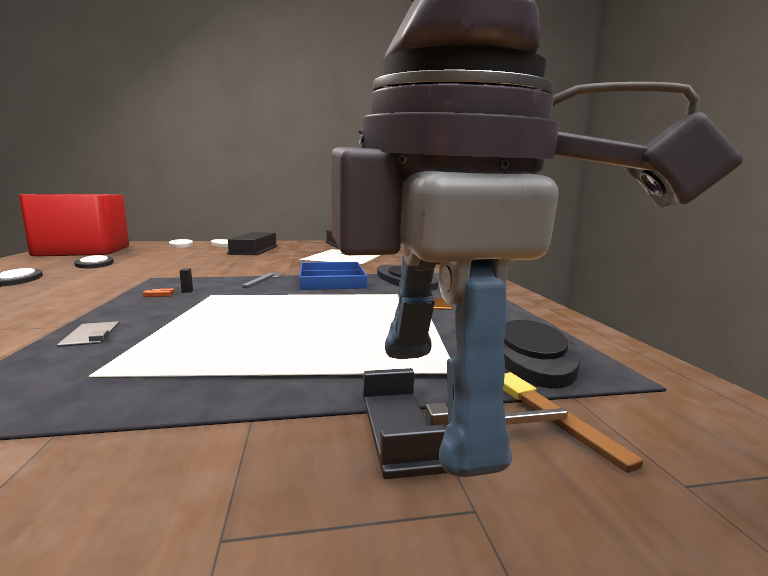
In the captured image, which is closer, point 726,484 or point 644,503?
point 644,503

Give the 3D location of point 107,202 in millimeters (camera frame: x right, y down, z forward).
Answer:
(-853, -264, 1294)

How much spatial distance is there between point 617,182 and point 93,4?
133.50 inches

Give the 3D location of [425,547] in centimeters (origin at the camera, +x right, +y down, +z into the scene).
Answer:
(2.5, 15.4, 24.8)

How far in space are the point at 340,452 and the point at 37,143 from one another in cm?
316.2

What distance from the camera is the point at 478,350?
13.9 centimetres

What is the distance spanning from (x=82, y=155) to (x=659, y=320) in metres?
3.635

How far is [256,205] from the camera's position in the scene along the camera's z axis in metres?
2.812

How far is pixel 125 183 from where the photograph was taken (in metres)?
2.652

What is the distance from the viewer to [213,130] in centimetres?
266.7

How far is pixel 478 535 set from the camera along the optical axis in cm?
25.7

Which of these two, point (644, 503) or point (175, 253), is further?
point (175, 253)

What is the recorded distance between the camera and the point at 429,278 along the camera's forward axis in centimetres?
20.5

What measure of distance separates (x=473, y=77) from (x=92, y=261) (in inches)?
49.31

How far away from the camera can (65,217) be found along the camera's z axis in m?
1.243

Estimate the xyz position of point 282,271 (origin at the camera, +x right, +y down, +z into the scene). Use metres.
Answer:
(-0.261, -0.042, 1.078)

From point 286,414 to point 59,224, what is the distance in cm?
126.1

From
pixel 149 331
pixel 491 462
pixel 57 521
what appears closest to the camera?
pixel 491 462

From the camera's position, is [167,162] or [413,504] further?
[167,162]

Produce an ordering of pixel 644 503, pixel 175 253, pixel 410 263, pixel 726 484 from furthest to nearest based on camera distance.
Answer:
pixel 175 253 → pixel 726 484 → pixel 644 503 → pixel 410 263

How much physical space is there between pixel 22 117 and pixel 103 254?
6.447 feet

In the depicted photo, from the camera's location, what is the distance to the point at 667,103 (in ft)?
7.875

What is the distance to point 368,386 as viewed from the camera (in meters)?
0.410
